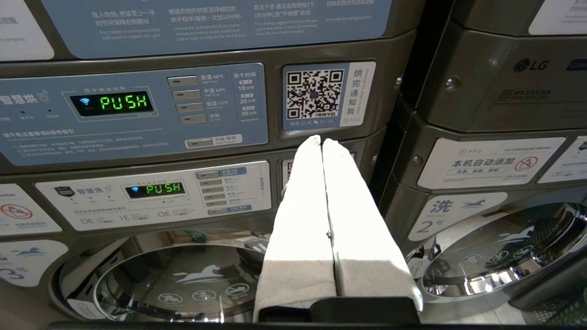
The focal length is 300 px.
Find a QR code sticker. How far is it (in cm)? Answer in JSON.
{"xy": [314, 86], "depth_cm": 33.0}
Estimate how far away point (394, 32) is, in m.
0.305
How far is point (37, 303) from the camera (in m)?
0.603
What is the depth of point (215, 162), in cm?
37.7
